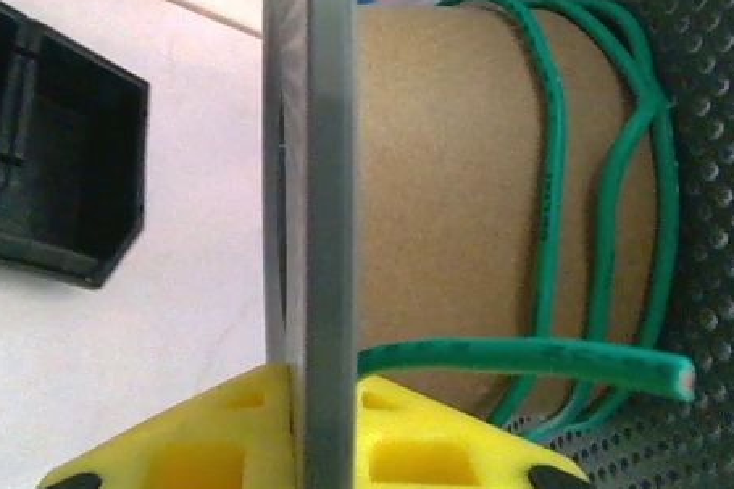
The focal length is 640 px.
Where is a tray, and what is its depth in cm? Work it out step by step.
Position in the image: (79, 167)
Endpoints: (45, 269), (106, 60)
Size in the image = √((106 - 45)² + (269 - 60)²) = 218 px
Real size ≈ 17.7 cm
Distance = focal length × real size / size in the image = 640 × 17.7 / 218 = 52.0 cm
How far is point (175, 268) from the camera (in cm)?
63.4
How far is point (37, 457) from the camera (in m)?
0.460
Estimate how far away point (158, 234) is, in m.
0.631
